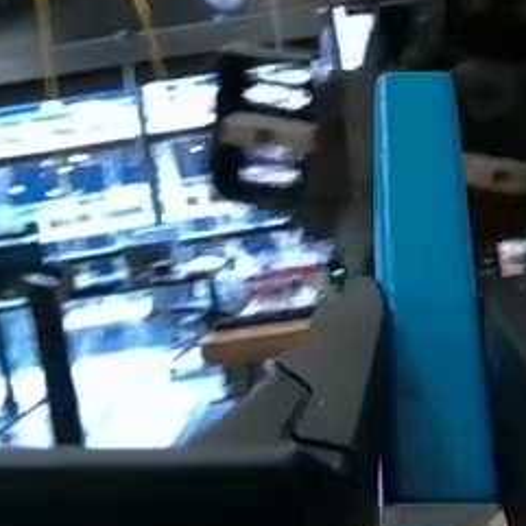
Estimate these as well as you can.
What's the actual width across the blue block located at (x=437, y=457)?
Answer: 1.4 cm
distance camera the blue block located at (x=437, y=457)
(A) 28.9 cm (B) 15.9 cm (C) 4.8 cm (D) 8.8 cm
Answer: D
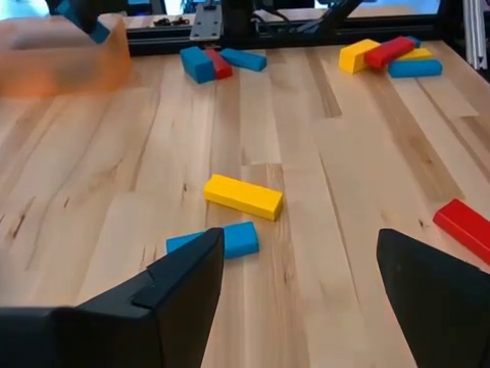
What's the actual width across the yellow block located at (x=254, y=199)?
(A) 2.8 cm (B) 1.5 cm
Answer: A
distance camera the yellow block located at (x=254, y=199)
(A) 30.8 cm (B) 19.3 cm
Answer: A
